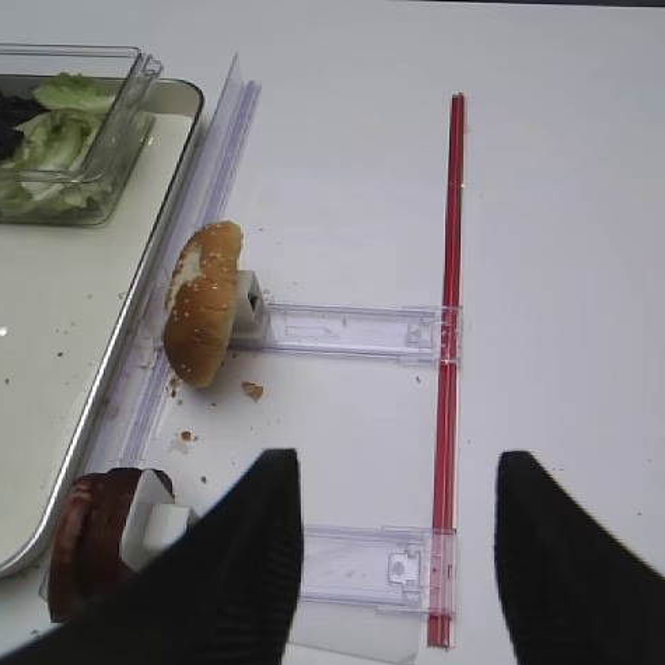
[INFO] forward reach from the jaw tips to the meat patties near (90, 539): 13 cm.
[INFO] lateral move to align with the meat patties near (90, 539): Left by 13 cm.
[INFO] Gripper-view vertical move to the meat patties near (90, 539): Down.
